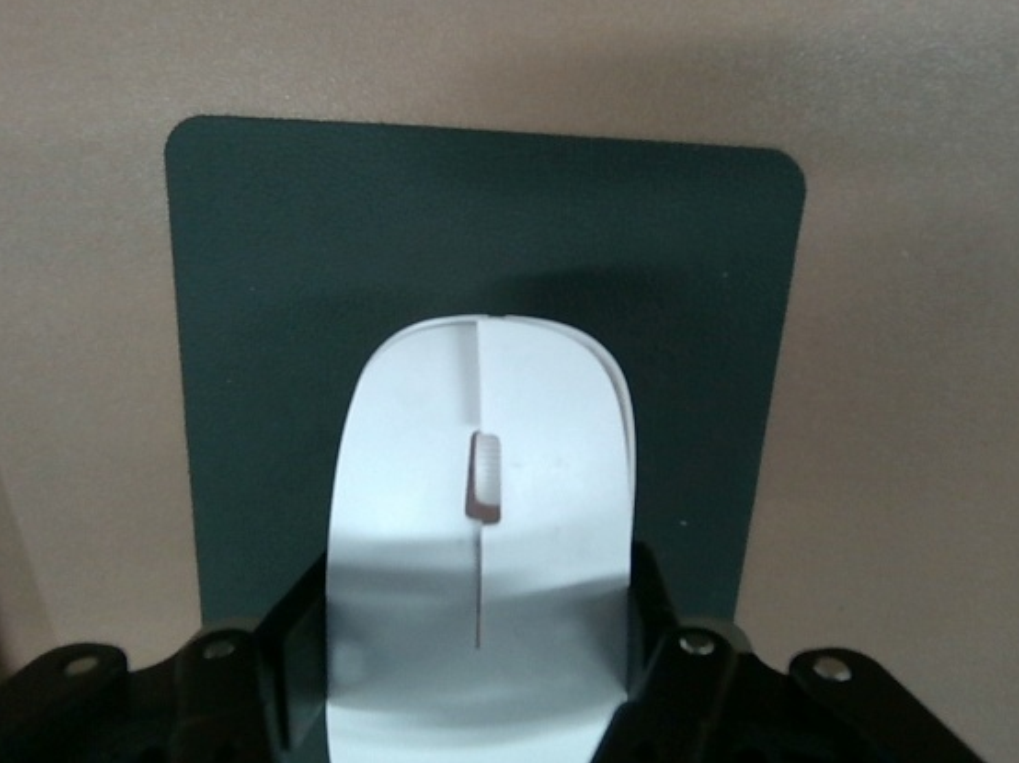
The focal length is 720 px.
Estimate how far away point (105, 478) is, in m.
0.20
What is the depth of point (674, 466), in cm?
20.3
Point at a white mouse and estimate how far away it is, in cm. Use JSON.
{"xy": [480, 517], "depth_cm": 12.9}
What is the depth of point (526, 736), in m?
0.13
